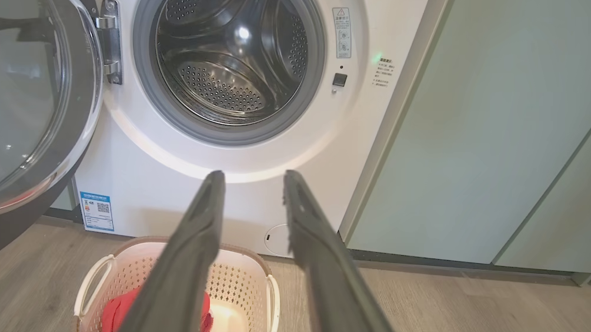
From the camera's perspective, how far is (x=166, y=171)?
0.574 metres

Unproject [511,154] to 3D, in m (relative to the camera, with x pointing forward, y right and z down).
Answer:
(0.631, 0.441, -0.024)

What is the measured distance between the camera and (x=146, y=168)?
22.28 inches

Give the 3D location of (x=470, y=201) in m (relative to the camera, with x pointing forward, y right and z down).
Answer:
(0.691, 0.387, 0.079)

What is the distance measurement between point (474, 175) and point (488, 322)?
15.38 inches

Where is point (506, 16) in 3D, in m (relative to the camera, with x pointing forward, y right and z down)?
(0.475, 0.339, -0.242)

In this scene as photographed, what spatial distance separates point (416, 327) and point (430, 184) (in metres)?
0.329

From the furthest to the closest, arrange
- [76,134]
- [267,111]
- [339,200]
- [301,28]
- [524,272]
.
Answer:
[524,272]
[339,200]
[267,111]
[301,28]
[76,134]

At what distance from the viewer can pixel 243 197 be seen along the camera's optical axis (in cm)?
62.3

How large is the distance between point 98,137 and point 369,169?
1.814 ft

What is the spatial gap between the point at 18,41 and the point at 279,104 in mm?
385

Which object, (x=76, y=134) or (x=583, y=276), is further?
(x=583, y=276)

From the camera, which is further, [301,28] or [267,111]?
[267,111]

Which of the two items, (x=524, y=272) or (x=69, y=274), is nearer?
(x=69, y=274)

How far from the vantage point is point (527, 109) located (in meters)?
0.576

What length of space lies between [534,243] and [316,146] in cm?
64.9

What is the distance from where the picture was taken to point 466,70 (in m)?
0.518

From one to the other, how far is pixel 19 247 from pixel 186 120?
20.18 inches

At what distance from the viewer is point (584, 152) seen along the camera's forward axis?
2.143 feet

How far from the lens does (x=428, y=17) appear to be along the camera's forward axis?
0.465 metres

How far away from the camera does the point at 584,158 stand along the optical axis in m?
0.662

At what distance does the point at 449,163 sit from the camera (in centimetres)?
62.5

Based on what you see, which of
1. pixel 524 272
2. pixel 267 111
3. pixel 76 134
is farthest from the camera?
pixel 524 272
